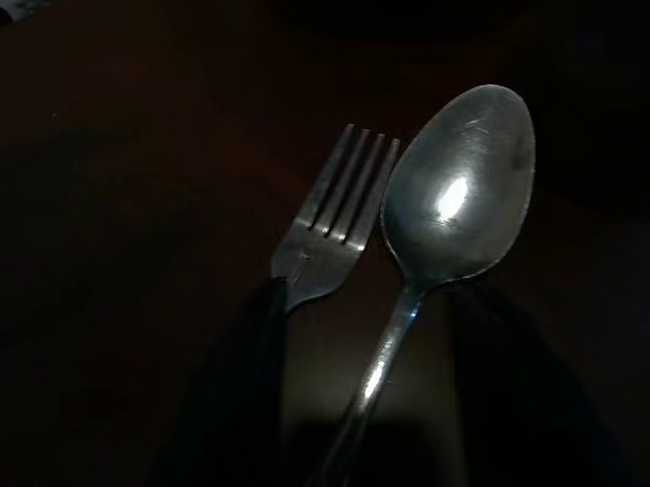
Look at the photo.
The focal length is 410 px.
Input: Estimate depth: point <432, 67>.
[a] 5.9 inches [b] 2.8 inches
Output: a
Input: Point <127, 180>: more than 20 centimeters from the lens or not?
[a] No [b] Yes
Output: a
